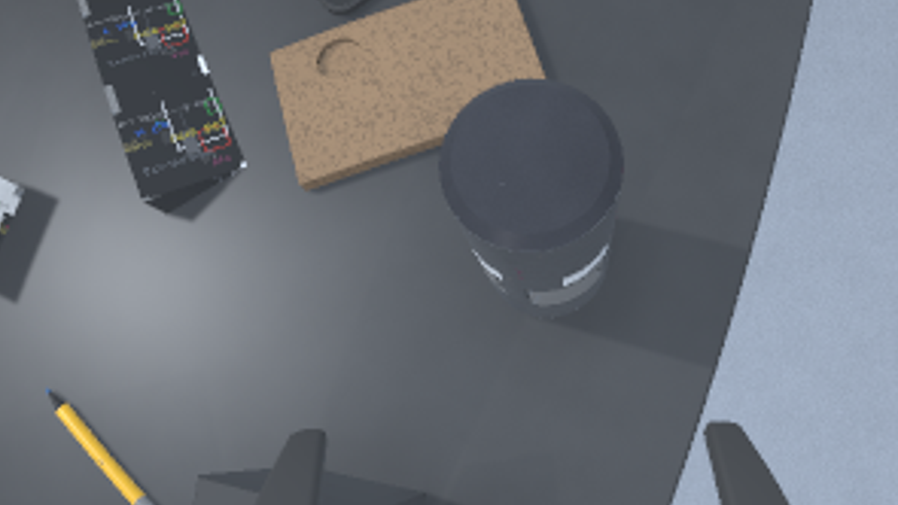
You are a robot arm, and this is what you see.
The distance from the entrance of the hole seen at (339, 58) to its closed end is 4 millimeters.
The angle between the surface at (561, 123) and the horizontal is 0°.
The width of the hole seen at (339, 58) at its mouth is 23 millimeters.
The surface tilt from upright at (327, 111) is 90°.
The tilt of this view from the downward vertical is 16°.
